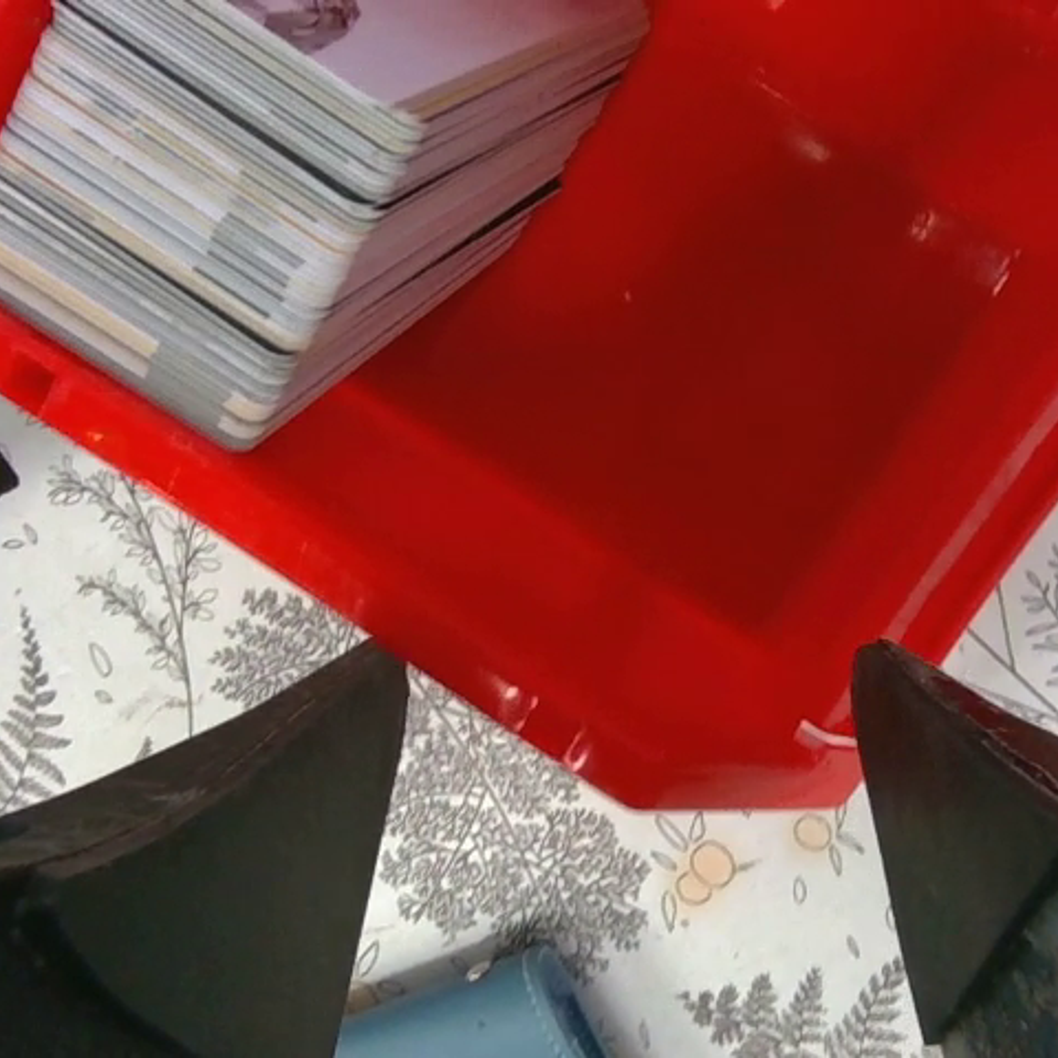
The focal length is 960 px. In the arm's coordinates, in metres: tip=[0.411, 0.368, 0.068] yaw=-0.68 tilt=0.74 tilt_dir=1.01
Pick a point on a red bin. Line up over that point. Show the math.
Red bin: pixel (704, 457)
Where the gripper would land: (658, 592)
Offset right in the image ≈ 0.009 m
Offset up in the image ≈ 0.028 m
Image right, in the arm's axes = (cos(yaw), sin(yaw)) = (cos(-0.68), sin(-0.68)) = (0.778, -0.629)
Image up, in the arm's axes = (-sin(yaw), cos(yaw)) = (0.629, 0.778)
Move = offset right * image right + offset up * image up = 0.009 * (0.778, -0.629) + 0.028 * (0.629, 0.778) = (0.025, 0.016) m
New position = tip + move = (0.411, 0.368) + (0.025, 0.016) = (0.436, 0.384) m
Distance to move = sqrt(0.025^2 + 0.016^2) = 0.030 m
Already lined up (within 0.02 m)? 0.030 >= 0.02, so no
